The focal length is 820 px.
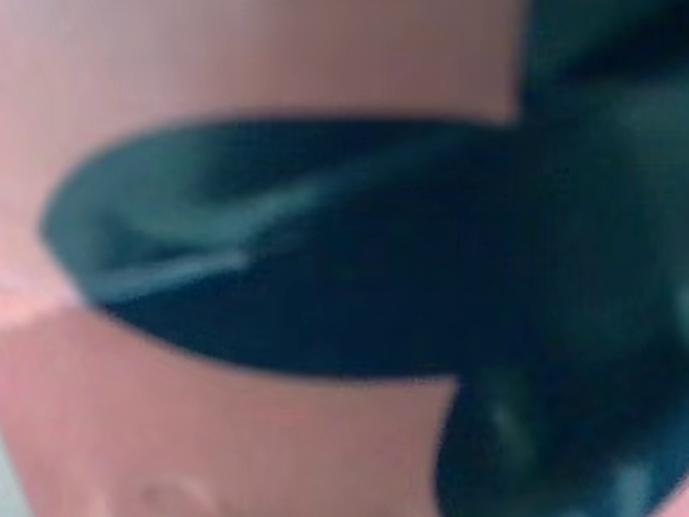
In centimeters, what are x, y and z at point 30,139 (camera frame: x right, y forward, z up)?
(-1.8, 4.6, 0.7)

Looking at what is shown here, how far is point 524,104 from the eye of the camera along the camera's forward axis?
0.047 m

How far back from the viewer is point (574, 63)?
0.047 m

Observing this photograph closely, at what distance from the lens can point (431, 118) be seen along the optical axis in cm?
4.7

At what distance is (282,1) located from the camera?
0.043m

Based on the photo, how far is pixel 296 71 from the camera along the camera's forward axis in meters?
0.045

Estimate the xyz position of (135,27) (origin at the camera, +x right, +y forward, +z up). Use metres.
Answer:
(-0.012, 0.044, 0.013)

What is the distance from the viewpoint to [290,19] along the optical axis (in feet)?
0.144

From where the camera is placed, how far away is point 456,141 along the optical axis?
4.7 centimetres

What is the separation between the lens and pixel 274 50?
45mm
